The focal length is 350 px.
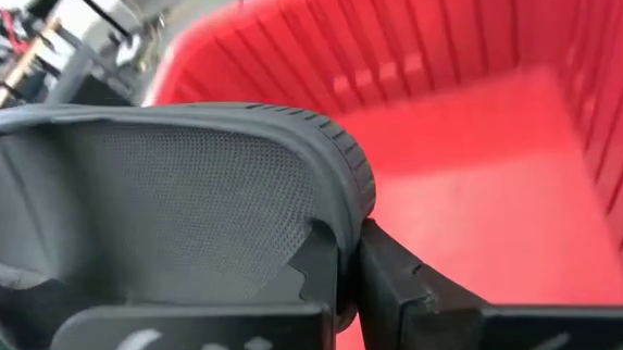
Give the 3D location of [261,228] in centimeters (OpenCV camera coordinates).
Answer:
(-1.7, 1.8, 11.9)

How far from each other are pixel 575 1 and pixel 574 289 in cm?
25.0

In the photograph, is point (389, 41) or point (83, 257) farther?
point (389, 41)

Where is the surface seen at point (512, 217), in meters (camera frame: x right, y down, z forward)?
(0.201, 0.043, 0.346)

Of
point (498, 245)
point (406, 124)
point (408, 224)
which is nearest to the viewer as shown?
point (498, 245)

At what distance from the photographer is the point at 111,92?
268.4cm

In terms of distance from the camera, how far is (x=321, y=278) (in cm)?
6.7

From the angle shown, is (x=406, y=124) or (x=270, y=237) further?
(x=406, y=124)

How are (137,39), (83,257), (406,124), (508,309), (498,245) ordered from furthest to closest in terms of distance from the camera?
(137,39)
(406,124)
(498,245)
(83,257)
(508,309)

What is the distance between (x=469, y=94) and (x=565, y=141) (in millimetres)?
127

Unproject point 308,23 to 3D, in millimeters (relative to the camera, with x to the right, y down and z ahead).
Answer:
(-4, -172, 399)

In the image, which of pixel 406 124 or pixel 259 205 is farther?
pixel 406 124

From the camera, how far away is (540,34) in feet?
1.219

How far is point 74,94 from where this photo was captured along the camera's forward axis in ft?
8.011

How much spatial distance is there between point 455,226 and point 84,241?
333 millimetres

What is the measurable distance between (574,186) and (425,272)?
1.145 feet

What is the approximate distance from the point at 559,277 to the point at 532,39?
25.3 centimetres

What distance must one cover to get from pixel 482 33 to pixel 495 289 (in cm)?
27.3

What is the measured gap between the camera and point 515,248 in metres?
0.331

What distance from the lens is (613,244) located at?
0.294 meters

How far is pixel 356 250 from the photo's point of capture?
89 mm

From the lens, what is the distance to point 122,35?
3372 mm

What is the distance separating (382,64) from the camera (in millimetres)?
442
